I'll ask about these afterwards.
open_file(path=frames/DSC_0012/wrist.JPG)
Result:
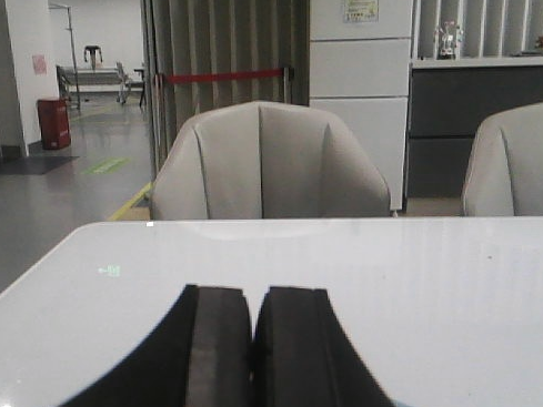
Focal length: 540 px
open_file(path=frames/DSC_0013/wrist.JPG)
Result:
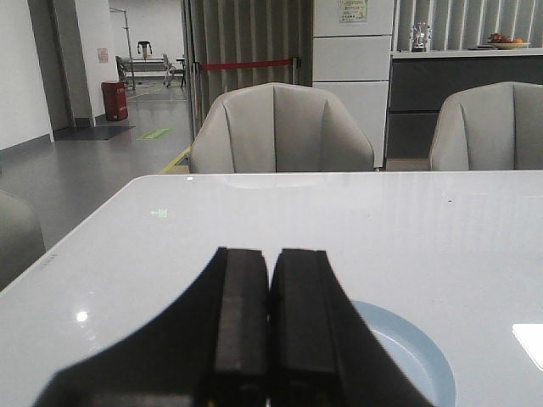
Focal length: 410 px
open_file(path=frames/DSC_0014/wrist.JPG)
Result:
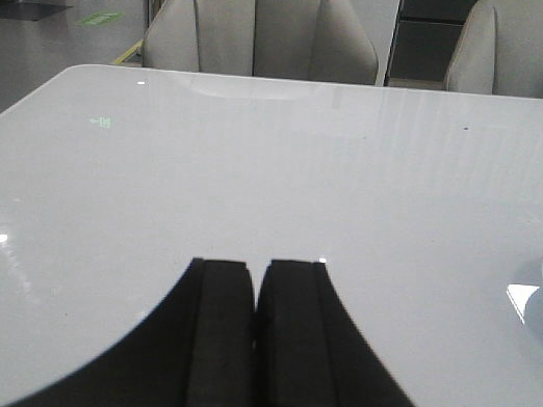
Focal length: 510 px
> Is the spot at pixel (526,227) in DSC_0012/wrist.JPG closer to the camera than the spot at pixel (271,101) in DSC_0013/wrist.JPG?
Yes.
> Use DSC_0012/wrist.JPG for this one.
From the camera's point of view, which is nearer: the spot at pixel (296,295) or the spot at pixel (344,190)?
The spot at pixel (296,295).
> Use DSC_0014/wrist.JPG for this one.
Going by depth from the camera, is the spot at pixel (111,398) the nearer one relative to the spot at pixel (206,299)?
Yes.
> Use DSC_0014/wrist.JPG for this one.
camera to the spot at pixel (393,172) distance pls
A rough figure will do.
58 cm.
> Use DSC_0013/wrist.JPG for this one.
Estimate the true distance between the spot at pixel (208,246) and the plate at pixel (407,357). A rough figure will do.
31 cm.
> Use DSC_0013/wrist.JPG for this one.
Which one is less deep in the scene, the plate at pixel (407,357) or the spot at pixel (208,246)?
The plate at pixel (407,357).
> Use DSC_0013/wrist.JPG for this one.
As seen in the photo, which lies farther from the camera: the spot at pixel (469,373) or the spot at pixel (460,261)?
The spot at pixel (460,261).
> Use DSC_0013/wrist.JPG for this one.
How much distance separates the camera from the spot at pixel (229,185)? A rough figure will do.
84 cm.
